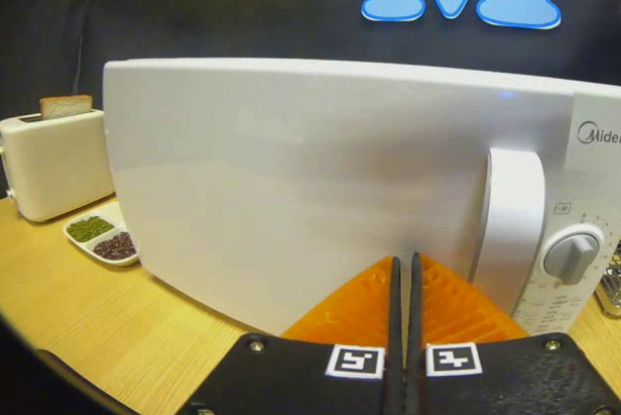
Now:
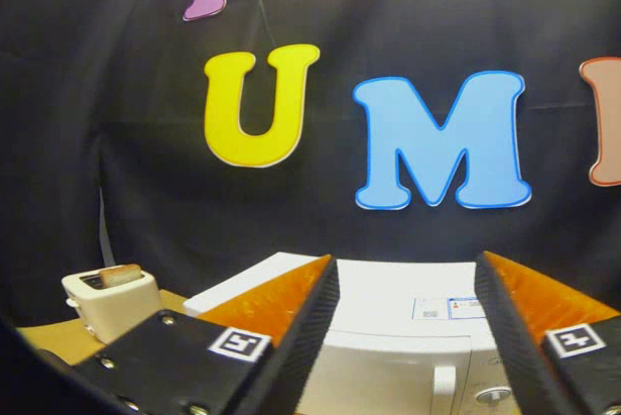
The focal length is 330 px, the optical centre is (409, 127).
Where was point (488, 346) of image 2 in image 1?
[563, 79]
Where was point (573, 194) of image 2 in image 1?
[606, 32]
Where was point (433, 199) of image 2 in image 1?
[451, 10]
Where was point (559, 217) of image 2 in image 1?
[591, 54]
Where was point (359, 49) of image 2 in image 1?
out of view
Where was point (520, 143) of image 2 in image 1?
out of view
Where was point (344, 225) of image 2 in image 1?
[345, 42]
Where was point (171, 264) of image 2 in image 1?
hidden
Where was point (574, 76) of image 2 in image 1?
out of view
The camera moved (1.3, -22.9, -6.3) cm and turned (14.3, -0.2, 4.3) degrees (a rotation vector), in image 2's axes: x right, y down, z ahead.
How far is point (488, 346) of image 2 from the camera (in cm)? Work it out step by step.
Match in image 1: (563, 79)
Lens distortion: too large to triangulate
Depth by eye ≈ 23.7 cm
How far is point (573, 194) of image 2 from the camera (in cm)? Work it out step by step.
Match in image 1: (606, 32)
Lens distortion: too large to triangulate
Depth by eye ≈ 54.8 cm
